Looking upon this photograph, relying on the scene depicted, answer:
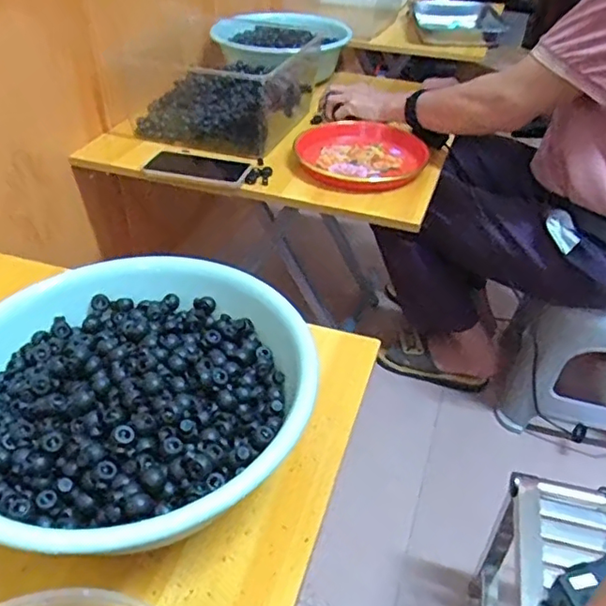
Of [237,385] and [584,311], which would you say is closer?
[237,385]

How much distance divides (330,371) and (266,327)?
96 millimetres

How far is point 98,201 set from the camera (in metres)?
1.174

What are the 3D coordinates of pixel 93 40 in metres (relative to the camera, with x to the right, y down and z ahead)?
(-0.348, -0.435, 0.959)

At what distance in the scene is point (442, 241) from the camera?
1053mm

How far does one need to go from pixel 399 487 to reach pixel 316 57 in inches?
32.84

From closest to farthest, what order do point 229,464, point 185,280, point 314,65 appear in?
point 229,464 → point 185,280 → point 314,65

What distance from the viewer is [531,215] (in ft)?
3.107

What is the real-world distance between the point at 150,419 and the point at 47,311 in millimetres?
183

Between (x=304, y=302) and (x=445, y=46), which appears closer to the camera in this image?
(x=304, y=302)

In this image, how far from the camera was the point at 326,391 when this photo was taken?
0.583 metres

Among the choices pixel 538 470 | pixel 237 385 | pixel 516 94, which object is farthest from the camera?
pixel 538 470

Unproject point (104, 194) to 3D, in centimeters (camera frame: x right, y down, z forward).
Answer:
(-40.0, -21.9, 116.6)

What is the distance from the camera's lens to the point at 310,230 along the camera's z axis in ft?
4.568

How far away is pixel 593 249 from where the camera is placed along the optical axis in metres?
0.925

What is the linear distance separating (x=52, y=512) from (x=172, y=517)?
97mm

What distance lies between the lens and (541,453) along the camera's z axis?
3.880ft

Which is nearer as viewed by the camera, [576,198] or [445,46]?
[576,198]

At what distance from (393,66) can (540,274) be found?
1096 mm

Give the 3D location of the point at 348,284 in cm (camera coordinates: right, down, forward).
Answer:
(11.7, -4.7, 148.2)

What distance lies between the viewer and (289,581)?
0.441 meters

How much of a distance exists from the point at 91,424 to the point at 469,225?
2.443ft

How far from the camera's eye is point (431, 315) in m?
1.236
